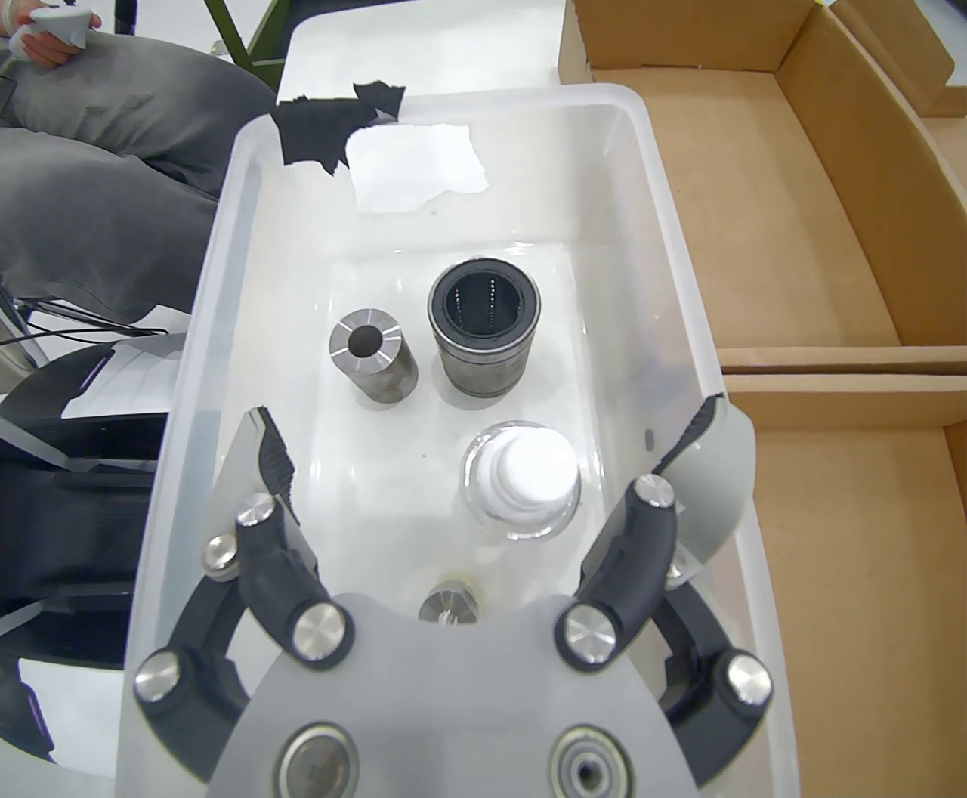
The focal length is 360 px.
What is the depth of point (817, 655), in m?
0.17
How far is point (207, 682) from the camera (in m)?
0.06
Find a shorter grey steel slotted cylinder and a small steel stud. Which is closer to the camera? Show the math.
Shorter grey steel slotted cylinder: pixel (373, 363), depth: about 18.1 cm
Small steel stud: pixel (447, 605), depth: about 15.2 cm
Depths: 15.2 < 18.1
Answer: small steel stud
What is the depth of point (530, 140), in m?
0.19
